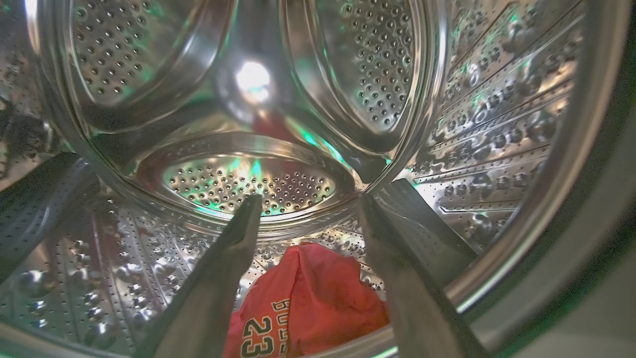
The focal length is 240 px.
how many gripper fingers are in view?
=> Two gripper fingers are in view.
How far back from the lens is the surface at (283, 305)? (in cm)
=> about 23.1cm
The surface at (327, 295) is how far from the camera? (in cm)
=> about 23.1cm
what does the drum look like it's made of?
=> It looks like shiny perforated metal, probably stainless steel.
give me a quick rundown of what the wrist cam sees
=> The camera is looking into a shiny washer or dryer drum with perforated walls. A red garment with the number 23 on it lies at the bottom, and the gripper's fingers reach in toward it. There are bright reflections and some green glints on the metal.
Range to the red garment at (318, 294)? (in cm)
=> about 23.1cm
